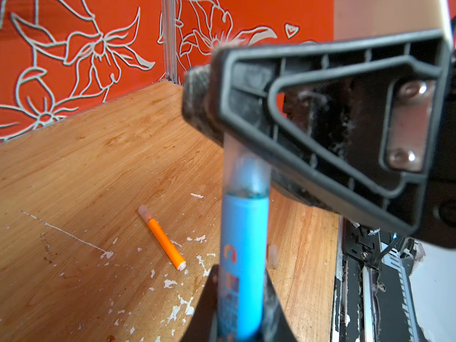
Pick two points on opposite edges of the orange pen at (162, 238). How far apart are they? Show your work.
Real size ≈ 13.6 cm
Edge pixels: (139, 206), (184, 269)
Apparent size = √((184 - 139)² + (269 - 206)²) = 77 px
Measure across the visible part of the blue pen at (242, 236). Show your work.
Real size ≈ 1.4 cm
Edge pixels: (220, 236), (266, 238)
Apparent size = √((266 - 220)² + (238 - 236)²) = 46 px
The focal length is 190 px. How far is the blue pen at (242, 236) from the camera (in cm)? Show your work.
Distance from the camera = focal length × real size / apparent size = 190 × 1.4 / 46 = 5.8 cm
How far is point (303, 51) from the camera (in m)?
0.053
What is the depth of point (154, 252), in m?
0.315
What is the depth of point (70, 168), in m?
0.400
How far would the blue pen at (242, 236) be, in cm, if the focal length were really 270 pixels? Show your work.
Distance from the camera = focal length × real size / apparent size = 270 × 1.4 / 46 = 8.2 cm
